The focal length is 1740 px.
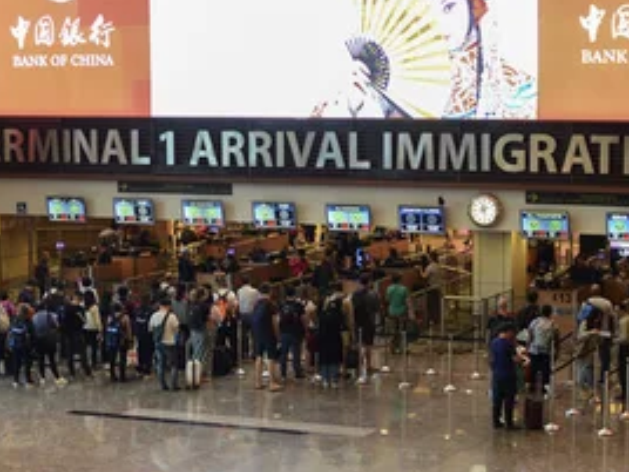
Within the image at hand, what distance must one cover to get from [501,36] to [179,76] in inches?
215

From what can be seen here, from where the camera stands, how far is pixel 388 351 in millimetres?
25922

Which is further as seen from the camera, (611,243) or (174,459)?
(611,243)

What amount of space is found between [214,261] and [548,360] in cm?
1261

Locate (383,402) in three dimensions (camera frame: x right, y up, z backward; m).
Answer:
(0.87, -2.09, -21.85)

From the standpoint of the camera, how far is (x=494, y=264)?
1093 inches

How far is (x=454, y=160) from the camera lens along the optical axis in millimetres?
27395

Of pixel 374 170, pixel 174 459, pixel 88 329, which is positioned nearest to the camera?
pixel 174 459

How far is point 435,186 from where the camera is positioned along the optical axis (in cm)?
2753

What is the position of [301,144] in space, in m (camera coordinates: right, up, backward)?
(-0.21, 1.48, -28.23)

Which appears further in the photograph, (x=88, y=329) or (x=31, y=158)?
(x=31, y=158)

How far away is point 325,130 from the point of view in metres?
28.1

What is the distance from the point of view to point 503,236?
27.7 m

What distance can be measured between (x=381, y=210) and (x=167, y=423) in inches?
331

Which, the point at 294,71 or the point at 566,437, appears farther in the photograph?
the point at 294,71

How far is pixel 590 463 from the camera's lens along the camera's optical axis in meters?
18.2

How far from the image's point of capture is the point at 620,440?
19.3m

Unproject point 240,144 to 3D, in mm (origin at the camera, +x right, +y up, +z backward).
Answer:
(-1216, 1504, -28638)

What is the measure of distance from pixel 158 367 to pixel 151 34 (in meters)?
7.80

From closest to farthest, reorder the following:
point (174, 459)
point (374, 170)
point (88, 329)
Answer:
point (174, 459), point (88, 329), point (374, 170)

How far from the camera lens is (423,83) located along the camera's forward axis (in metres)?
27.2

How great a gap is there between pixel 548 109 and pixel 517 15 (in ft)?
4.90

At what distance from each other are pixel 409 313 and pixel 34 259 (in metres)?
9.63
